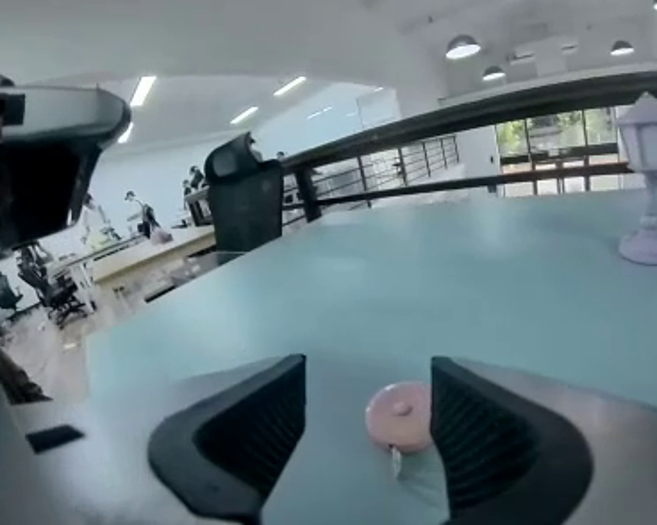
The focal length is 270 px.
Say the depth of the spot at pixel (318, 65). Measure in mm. ~2980 mm
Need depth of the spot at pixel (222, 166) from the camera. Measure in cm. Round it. ~112 cm
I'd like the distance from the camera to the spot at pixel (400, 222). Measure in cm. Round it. ~63 cm
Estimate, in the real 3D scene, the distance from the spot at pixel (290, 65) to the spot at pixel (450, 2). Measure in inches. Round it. ~126 in
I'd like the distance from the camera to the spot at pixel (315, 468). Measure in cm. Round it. ~16 cm
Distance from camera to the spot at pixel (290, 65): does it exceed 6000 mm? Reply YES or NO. NO
